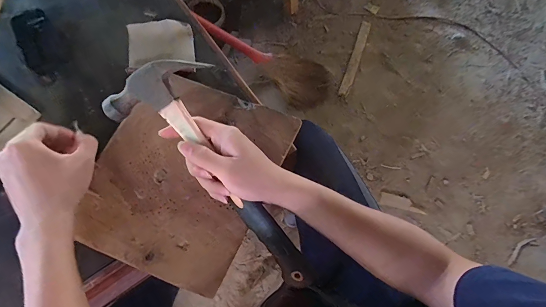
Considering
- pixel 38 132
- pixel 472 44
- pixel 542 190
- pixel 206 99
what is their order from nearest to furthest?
pixel 38 132, pixel 206 99, pixel 542 190, pixel 472 44

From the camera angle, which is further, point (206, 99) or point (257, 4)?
point (257, 4)

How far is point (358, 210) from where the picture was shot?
15.41 inches

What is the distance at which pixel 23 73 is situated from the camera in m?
0.456

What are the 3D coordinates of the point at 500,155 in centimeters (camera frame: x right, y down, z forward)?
(100.3, 0.8, 134.9)

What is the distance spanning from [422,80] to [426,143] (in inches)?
13.24

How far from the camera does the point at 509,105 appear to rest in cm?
121.8

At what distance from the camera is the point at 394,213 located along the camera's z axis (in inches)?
43.97

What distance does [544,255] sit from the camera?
3.433ft

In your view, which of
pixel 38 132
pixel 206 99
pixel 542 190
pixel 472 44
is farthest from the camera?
pixel 472 44

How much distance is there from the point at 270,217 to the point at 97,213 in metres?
0.220

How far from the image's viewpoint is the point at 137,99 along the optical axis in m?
0.347

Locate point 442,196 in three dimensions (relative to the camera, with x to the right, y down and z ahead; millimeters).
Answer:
(616, 155, 1108)

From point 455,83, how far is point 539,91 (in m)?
0.300

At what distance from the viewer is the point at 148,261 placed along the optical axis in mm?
375

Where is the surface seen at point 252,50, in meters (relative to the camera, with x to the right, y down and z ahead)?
(-0.074, -0.368, 1.091)

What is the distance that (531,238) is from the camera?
1066mm

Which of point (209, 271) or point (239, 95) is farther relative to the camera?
point (239, 95)

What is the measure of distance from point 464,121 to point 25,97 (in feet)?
4.969

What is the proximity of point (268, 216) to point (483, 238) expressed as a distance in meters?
1.021

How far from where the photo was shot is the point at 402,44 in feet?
4.302

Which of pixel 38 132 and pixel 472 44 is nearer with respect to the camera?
pixel 38 132

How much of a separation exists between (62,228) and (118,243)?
0.234 ft
